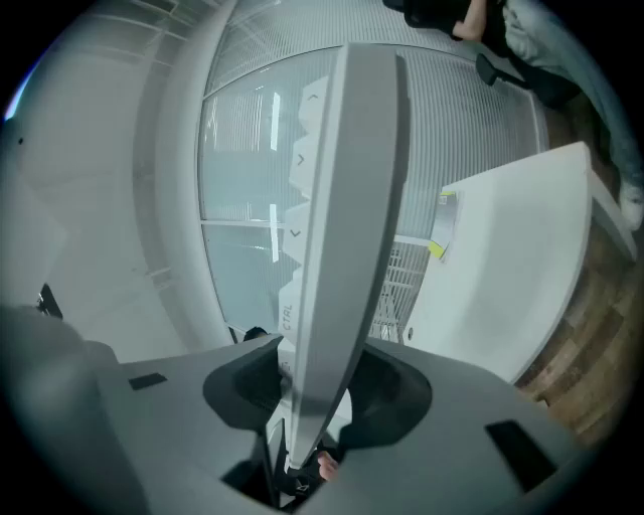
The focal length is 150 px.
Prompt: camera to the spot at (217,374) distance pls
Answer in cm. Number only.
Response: 4.4

